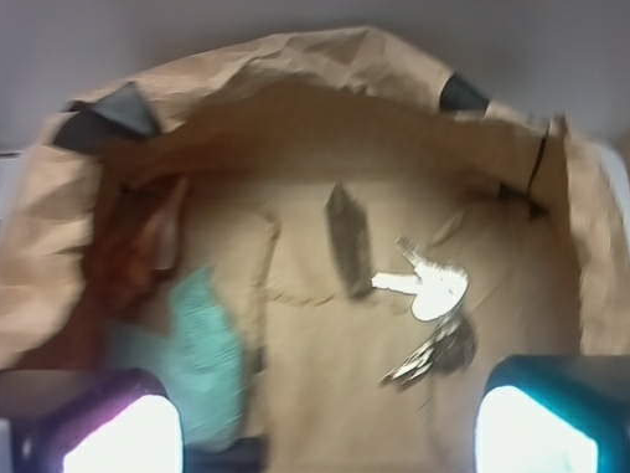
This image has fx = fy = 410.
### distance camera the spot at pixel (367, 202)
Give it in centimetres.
25.5 centimetres

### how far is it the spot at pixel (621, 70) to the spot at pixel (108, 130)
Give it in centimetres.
25.4 centimetres

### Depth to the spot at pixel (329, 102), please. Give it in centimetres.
20.5 centimetres

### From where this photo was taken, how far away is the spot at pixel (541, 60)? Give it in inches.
8.2 inches

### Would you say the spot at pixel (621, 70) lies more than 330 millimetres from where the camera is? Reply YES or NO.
NO

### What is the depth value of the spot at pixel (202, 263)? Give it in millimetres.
242 millimetres

